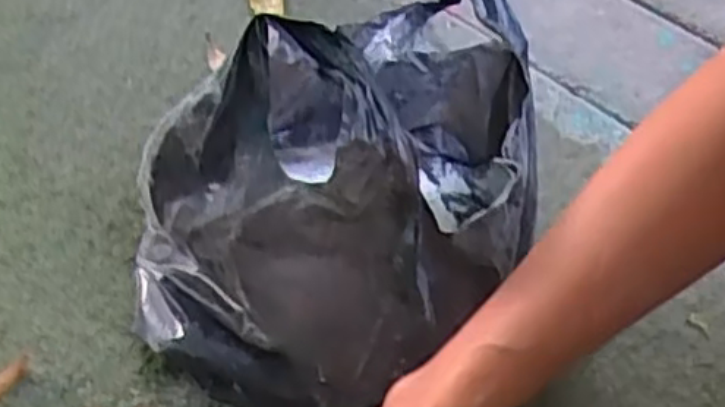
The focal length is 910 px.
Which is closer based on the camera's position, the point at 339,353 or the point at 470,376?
the point at 470,376

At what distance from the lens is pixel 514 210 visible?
482 mm

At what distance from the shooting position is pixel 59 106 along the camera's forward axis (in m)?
0.691

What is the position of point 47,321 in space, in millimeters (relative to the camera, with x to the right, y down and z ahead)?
(-201, 75, 589)

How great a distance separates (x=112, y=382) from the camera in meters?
0.563

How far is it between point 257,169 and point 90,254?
228 mm

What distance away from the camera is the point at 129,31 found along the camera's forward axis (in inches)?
29.26

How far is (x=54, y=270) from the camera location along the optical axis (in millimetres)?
611

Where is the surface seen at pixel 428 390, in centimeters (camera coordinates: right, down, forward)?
(2.7, 7.6, 37.6)

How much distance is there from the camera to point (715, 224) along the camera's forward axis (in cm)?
37.2

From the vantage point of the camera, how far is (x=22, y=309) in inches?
23.53

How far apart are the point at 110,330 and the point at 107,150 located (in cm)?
14.7

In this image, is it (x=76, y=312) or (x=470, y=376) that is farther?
(x=76, y=312)

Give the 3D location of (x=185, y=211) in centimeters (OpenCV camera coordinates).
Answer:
(-9.6, 0.4, 49.8)

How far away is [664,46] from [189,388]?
427mm

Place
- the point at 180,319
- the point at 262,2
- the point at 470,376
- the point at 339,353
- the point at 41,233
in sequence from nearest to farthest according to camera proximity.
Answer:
1. the point at 470,376
2. the point at 339,353
3. the point at 180,319
4. the point at 41,233
5. the point at 262,2

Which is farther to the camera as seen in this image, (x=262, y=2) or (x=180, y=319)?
(x=262, y=2)

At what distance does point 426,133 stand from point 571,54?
17.7cm

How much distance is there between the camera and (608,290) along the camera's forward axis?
0.372 metres

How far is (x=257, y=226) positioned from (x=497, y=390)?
0.481 feet

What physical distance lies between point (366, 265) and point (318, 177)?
0.520 feet

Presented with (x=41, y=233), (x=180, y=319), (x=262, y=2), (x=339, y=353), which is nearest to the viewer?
(x=339, y=353)

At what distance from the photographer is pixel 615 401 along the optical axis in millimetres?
538
